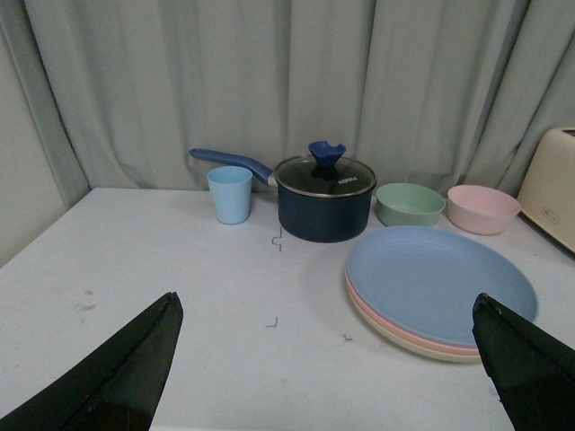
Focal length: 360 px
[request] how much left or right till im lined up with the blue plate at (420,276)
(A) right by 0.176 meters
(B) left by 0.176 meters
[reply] A
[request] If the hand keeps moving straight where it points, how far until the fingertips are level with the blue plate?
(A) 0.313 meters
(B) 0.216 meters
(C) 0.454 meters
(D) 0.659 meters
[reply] A
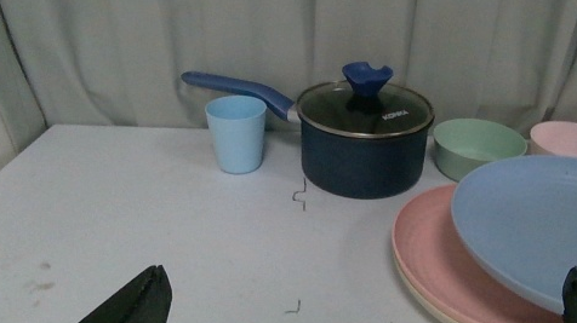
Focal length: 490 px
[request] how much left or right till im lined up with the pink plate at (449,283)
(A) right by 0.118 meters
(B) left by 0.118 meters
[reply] A
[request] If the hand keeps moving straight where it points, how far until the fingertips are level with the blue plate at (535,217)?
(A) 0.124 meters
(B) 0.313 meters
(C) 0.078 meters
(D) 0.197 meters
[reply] B
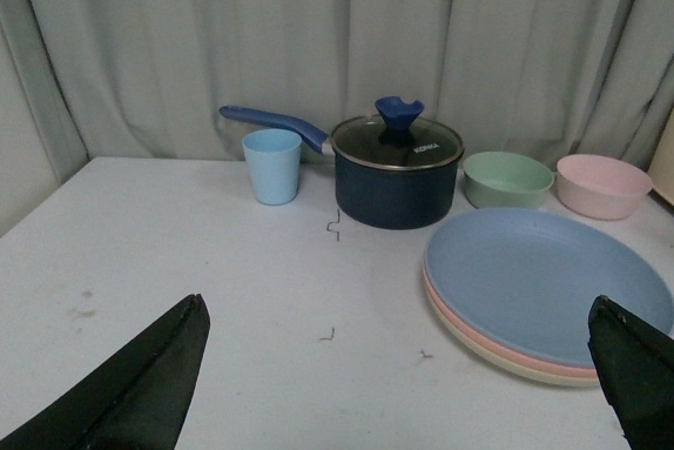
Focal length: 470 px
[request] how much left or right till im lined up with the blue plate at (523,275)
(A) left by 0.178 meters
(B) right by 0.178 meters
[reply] B
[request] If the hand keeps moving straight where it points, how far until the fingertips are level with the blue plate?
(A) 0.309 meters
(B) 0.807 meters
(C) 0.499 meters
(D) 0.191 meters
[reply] A
